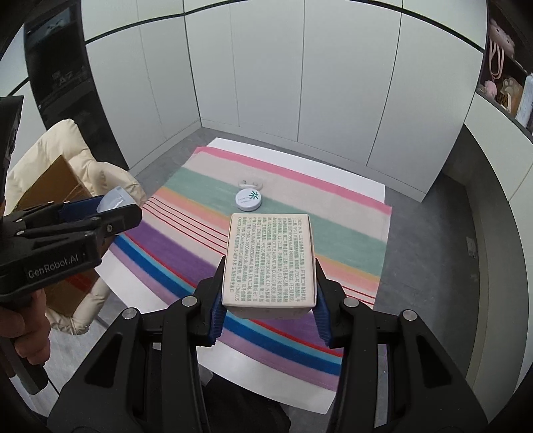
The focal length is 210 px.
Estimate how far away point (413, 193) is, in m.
1.04
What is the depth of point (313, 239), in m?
0.39
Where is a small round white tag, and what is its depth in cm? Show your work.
Pixel: (249, 199)
Edges: (235, 200), (261, 200)
Apparent size = 261 - 235 = 26 px
Physical size: about 5.7 cm
Distance from the camera = focal length * physical size / apparent size = 210 * 5.7 / 26 = 46.0 cm
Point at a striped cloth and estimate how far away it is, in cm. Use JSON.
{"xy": [178, 244], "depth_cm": 38.3}
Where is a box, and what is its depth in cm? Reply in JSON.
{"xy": [269, 280], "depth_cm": 8.7}
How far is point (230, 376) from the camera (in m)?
0.23
